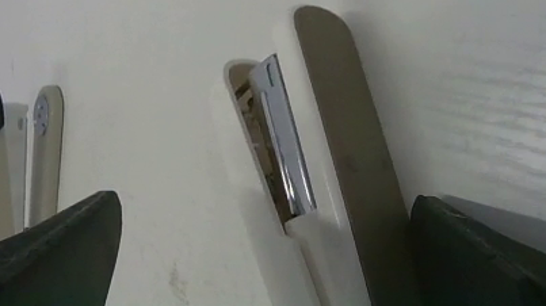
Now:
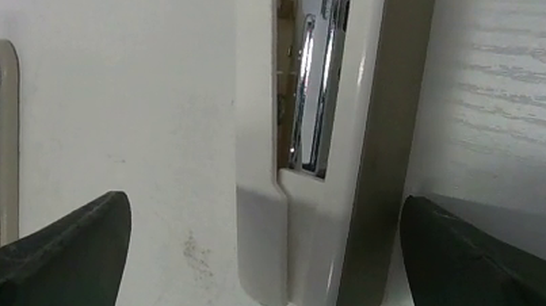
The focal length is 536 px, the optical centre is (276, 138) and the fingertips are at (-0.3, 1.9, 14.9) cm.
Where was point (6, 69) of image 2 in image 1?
[53, 110]
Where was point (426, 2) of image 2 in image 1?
[342, 37]
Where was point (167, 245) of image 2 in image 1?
[158, 274]
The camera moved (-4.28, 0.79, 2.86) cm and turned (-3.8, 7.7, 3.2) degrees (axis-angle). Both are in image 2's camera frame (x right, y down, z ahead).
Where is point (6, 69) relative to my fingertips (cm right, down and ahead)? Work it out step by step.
In image 1: (53, 110)
Lens distortion: small
With the camera's turn undone = (53, 110) rotated by (3.8, -7.7, -3.2) degrees = (-41, 87)
Parallax in x = -41 - 6 = -47 px
Pixels from centre = -41 - 276 = -317 px
Depth = (focal length · move right - pixels from centre · move ahead) / parallax = (536 · (-4.28) - (-317) · 2.86) / (-47) = (-2294.08 - (-906.62)) / (-47) = -1387.46 / (-47) = 29.5 cm
Right of the camera ≈ -15.1 cm
Down from the camera ≈ -3.8 cm
Offset = (right, down, depth) - fingertips = (-15.1, -3.8, 29.5) - (-0.3, 1.9, 14.9) = (-14.8, -5.7, 14.6) cm
Is that point where the fingertips would close? no
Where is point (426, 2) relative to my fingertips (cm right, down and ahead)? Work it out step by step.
In image 1: (342, 37)
Lens distortion: small
With the camera's turn undone = (342, 37) rotated by (3.8, -7.7, -3.2) degrees = (263, -1)
Parallax in x = 263 - 426 = -163 px
Pixels from centre = 263 - 276 = -13 px
Depth = (focal length · move right - pixels from centre · move ahead) / parallax = (536 · (-4.28) - (-13) · 2.86) / (-163) = (-2294.08 - (-37.18)) / (-163) = -2256.9 / (-163) = 13.8 cm
Right of the camera = (x - centre x) · depth / focal length = (426 - 276) · 13.8 / 536 = 3.9 cm
Down from the camera = (y - centre y) · depth / focal length = (2 - 138) · 13.8 / 536 = -3.5 cm
Offset = (right, down, depth) - fingertips = (3.9, -3.5, 13.8) - (-0.3, 1.9, 14.9) = (4.2, -5.4, -1.1) cm
Is that point where the fingertips would close? no
